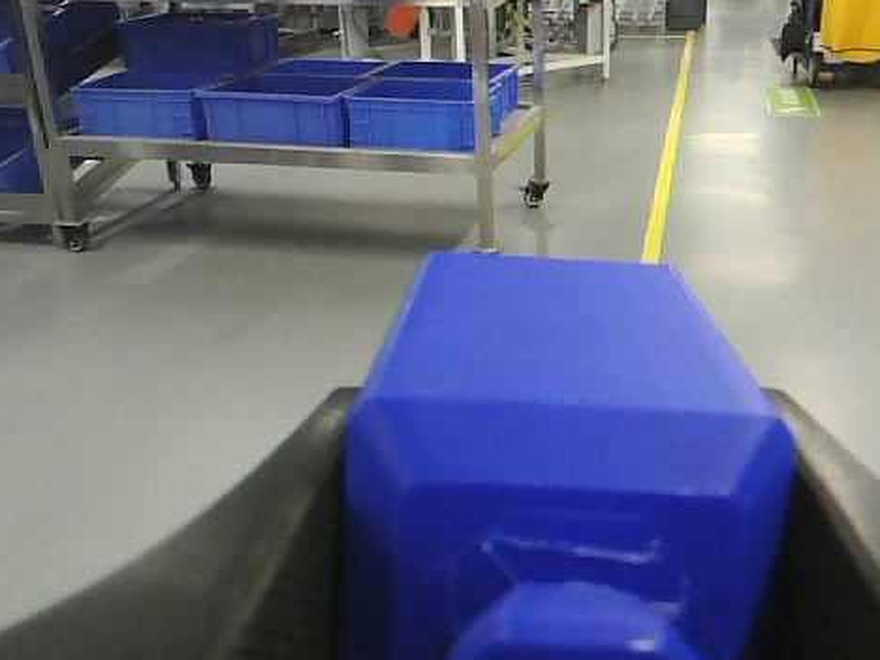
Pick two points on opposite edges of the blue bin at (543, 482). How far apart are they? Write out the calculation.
Physical span ≈ 4.5 cm
Edge pixels: (346, 477), (790, 489)
Apparent span = √((790 - 346)² + (489 - 477)²) = 444 px
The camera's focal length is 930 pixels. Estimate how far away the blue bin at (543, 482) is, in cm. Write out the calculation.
Distance from the camera = focal length · physical span / apparent span = 930 · 4.5 / 444 = 9.4 cm
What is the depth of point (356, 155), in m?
2.747
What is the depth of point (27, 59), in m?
2.869
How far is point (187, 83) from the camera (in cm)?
315.4
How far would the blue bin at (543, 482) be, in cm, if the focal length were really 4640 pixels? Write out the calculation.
Distance from the camera = focal length · physical span / apparent span = 4640 · 4.5 / 444 = 47.0 cm
